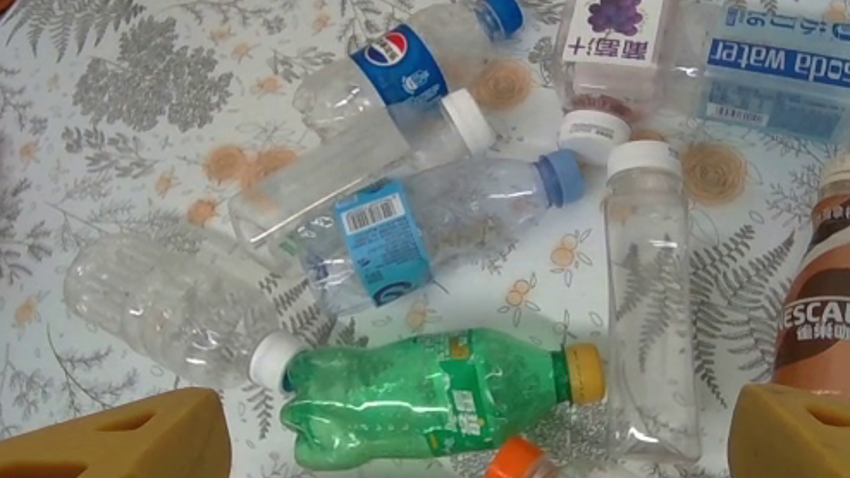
In Hebrew reading order, which of the green bottle seen at x=444, y=394 or the brown-capped bottle seen at x=845, y=346 would be read last?
(A) the brown-capped bottle
(B) the green bottle
Answer: B
Which horizontal direction in the image must a gripper holding the brown-capped bottle seen at x=845, y=346 go to deliver it to the green bottle seen at x=444, y=394, right or left?
(A) right
(B) left
Answer: B
